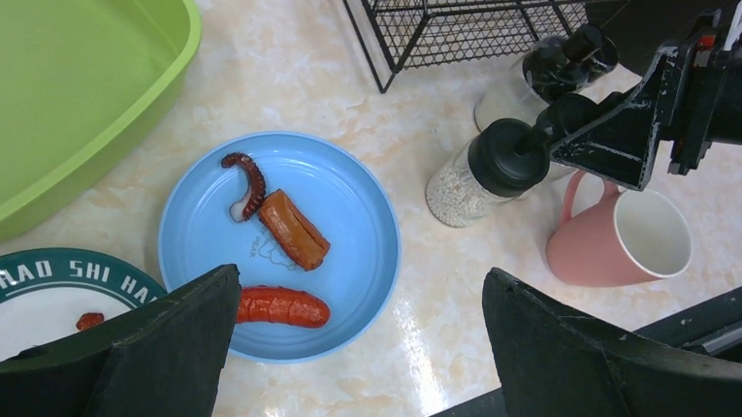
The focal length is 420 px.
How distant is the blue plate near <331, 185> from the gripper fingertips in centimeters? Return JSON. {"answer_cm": 25.3}
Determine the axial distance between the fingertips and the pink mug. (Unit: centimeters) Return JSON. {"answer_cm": 12.5}
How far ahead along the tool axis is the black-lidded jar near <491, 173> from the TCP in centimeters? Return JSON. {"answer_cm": 16.1}
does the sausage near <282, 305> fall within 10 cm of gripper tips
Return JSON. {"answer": false}
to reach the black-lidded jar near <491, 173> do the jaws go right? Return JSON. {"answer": true}
